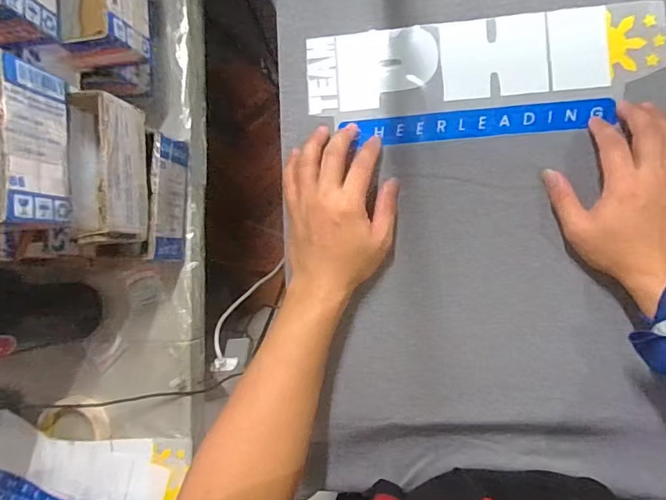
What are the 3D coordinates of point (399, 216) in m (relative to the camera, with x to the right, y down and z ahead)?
(0.066, -0.033, 0.456)

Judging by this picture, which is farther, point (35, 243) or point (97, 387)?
point (97, 387)

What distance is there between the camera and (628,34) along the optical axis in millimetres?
416

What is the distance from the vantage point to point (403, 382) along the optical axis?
0.451 metres

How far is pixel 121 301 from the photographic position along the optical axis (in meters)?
0.675

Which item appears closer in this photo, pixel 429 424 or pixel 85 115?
pixel 429 424

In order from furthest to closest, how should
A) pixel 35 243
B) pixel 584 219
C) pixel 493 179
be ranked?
1. pixel 35 243
2. pixel 493 179
3. pixel 584 219

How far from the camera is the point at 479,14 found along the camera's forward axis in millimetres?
446

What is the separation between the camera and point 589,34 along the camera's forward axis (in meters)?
0.423

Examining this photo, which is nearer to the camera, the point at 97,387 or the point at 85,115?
the point at 85,115

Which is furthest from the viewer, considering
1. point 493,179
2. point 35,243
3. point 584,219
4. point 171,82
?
point 171,82

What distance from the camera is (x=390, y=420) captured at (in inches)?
18.01

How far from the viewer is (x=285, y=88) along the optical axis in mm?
489

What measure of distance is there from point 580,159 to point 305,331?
0.298 metres

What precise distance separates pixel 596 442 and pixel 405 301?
22.1 centimetres

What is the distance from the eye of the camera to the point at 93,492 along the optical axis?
0.673 meters

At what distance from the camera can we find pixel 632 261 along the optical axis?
1.207ft

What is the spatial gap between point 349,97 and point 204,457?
1.139 feet

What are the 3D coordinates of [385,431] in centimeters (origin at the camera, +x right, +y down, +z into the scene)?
(5.3, 18.0, 46.2)

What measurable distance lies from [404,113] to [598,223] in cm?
20.6

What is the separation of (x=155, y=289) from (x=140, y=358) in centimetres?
9.5

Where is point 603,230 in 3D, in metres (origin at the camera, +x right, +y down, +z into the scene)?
(0.229, -0.017, 0.380)

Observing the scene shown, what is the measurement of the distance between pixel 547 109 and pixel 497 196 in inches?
3.72
